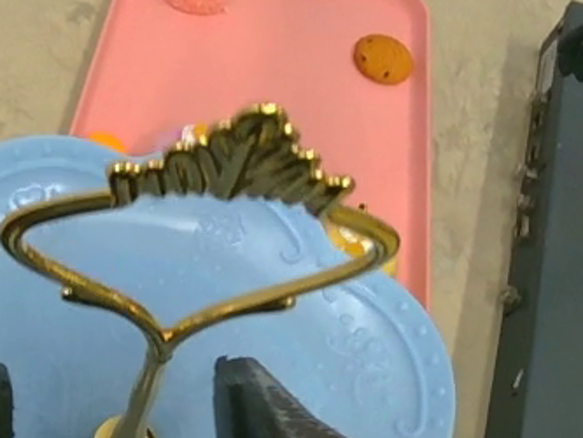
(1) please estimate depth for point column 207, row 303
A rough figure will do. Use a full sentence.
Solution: The camera depth at point column 207, row 303 is 18 cm.
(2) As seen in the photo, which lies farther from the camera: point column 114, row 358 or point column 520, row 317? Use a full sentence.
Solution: For point column 114, row 358 versus point column 520, row 317, the deeper object is point column 520, row 317.
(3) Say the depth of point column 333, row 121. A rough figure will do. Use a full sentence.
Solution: The range from the camera to point column 333, row 121 is 51 cm.
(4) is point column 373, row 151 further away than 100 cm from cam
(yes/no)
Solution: No.
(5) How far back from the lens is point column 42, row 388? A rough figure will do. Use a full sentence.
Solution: Point column 42, row 388 is at a depth of 16 cm.
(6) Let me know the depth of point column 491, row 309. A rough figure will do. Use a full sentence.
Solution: Seen from the camera, point column 491, row 309 lies at a depth of 46 cm.
